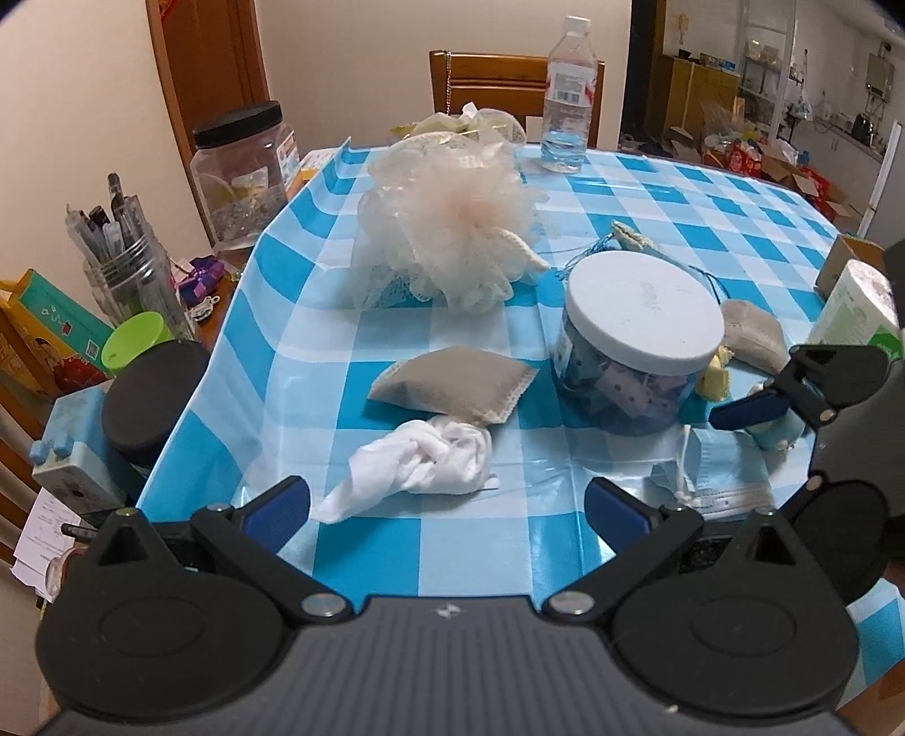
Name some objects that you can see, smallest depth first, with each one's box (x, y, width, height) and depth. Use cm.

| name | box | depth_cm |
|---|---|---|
| white-lidded plastic jar | [553, 251, 172, 185] | 20.2 |
| green round lid | [101, 311, 72, 64] | 20.8 |
| white crumpled cloth | [309, 416, 189, 108] | 21.1 |
| glass pen jar | [83, 228, 112, 111] | 22.1 |
| gray packet | [368, 346, 169, 80] | 24.1 |
| gray packet | [721, 299, 67, 76] | 26.9 |
| clear plastic bottle | [541, 16, 57, 157] | 39.0 |
| wooden chair | [429, 50, 176, 98] | 77.7 |

